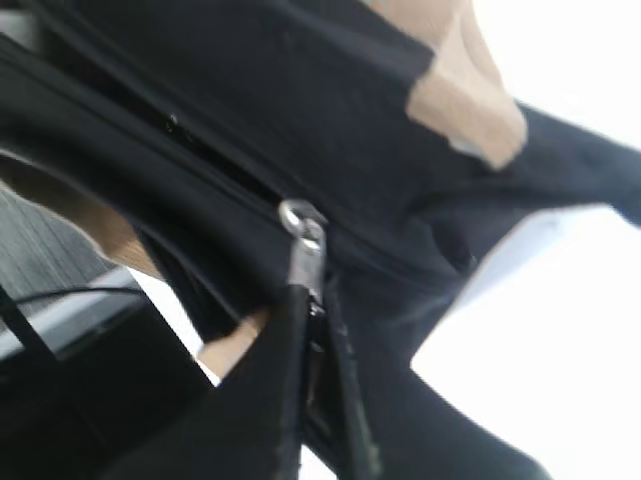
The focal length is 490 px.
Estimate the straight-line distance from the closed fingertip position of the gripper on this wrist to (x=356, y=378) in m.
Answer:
0.043

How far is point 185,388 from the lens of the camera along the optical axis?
2.113ft

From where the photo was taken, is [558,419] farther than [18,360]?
No

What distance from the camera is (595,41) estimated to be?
26.2 centimetres

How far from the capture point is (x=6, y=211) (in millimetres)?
1251

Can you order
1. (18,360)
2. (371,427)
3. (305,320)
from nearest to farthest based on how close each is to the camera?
(371,427) → (305,320) → (18,360)

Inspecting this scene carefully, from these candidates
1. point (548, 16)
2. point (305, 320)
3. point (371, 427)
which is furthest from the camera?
point (548, 16)

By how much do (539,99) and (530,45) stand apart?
30mm

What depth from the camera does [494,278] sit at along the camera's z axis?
0.935 feet

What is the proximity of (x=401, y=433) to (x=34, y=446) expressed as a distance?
54.8cm

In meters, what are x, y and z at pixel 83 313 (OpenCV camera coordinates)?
(-0.353, 0.135, 0.731)

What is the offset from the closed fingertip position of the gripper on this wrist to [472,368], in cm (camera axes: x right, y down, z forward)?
(8.9, 6.1, 16.9)

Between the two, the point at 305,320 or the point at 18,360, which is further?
the point at 18,360

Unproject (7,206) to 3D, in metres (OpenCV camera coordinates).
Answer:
(-0.795, -0.039, 1.250)

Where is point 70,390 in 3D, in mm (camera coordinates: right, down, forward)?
(-280, 188, 551)

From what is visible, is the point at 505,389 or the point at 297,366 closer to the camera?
the point at 297,366

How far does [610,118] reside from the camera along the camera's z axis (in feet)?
0.863

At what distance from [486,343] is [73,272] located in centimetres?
116.3

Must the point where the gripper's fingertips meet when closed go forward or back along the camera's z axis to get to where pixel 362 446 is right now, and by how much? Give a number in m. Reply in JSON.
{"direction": "back", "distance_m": 0.060}

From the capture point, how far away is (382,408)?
70mm

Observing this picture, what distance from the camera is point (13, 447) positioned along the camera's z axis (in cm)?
47.0

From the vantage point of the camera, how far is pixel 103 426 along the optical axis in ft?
1.803

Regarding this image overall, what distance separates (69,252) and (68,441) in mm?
798

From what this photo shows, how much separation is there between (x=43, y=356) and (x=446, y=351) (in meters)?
0.472

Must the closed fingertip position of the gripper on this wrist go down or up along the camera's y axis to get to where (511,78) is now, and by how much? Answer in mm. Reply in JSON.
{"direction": "up", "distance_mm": 105}

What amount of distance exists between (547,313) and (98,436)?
1.604ft

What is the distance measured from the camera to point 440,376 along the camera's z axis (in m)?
0.295
